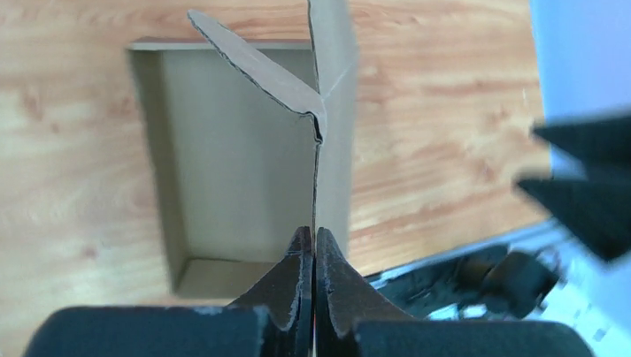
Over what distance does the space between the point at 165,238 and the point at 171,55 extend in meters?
0.22

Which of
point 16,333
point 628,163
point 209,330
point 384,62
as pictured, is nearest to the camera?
point 209,330

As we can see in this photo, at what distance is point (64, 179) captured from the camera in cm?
41.9

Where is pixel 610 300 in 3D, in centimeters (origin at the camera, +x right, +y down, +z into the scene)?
(55.7, 23.0, 70.4)

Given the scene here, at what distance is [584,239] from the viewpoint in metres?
0.25

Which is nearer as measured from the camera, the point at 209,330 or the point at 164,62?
the point at 209,330

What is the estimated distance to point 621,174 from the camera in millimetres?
233

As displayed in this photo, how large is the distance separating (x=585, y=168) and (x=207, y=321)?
0.38 metres

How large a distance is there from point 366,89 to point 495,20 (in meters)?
0.29

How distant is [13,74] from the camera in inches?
15.96

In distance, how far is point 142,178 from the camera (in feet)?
1.47

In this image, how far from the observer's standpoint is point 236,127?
490 mm

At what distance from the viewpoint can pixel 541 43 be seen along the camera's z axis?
710 millimetres

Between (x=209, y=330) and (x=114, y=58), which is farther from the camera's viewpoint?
(x=114, y=58)

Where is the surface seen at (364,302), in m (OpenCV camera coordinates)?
(0.010, 0.026, 0.078)

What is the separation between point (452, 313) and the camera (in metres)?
0.60

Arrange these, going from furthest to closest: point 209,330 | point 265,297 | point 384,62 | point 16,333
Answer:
1. point 384,62
2. point 16,333
3. point 265,297
4. point 209,330

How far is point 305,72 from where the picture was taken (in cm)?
52.5

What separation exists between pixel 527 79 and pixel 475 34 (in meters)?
0.14

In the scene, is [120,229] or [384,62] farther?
[384,62]

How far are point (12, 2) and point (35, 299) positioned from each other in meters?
0.32

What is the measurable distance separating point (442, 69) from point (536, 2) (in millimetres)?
268

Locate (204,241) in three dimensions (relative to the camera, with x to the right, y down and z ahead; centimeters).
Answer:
(-13.8, 7.9, 47.6)
